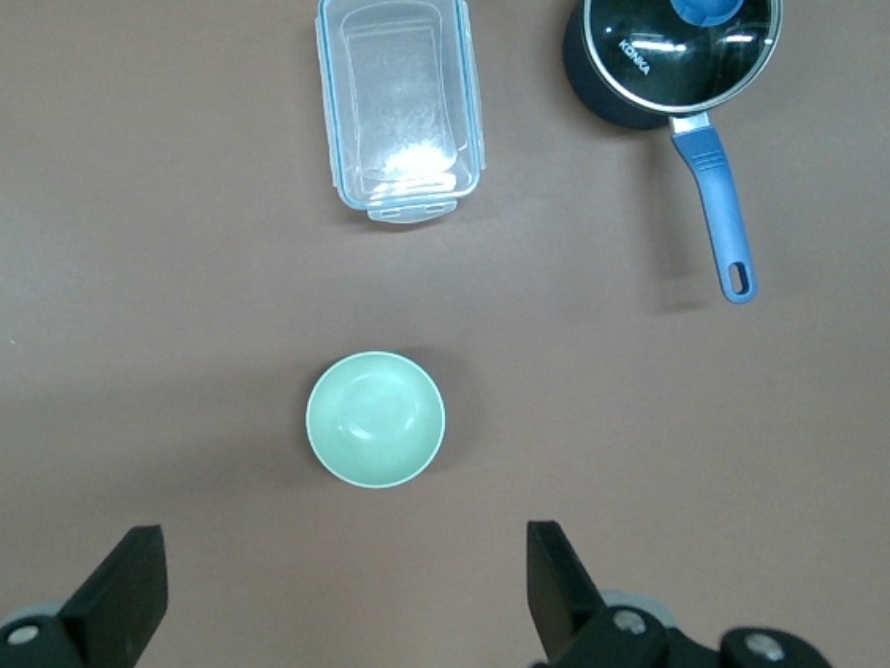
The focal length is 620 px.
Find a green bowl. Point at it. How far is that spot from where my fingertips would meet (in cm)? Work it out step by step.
Where the fingertips would meet: pixel (346, 534), depth ≈ 16.4 cm
Green bowl: pixel (374, 412), depth ≈ 63.1 cm
Forward = object depth - fingertip depth = 63.1 - 16.4 = 46.7 cm
Right of the fingertips ≈ -0.2 cm
Down from the fingertips ≈ 4.4 cm
Distance = sqrt(forward^2 + right^2 + down^2) = sqrt(46.7^2 + (-0.2)^2 + 4.4^2) = 46.9 cm
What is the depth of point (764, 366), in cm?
62.3
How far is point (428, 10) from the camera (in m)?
0.567
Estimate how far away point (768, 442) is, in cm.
62.8
